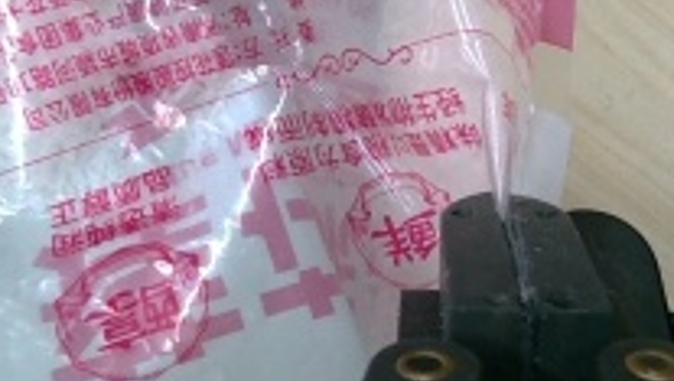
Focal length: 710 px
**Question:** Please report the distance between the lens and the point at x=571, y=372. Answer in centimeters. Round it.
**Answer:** 8 cm

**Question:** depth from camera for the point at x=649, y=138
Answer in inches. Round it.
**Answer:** 9 in

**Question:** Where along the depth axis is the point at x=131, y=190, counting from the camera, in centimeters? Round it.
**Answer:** 13 cm

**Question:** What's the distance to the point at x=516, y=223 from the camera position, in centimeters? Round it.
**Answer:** 10 cm

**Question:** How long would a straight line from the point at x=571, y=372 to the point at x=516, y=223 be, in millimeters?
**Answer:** 29 mm

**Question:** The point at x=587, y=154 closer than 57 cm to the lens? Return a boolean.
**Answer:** true

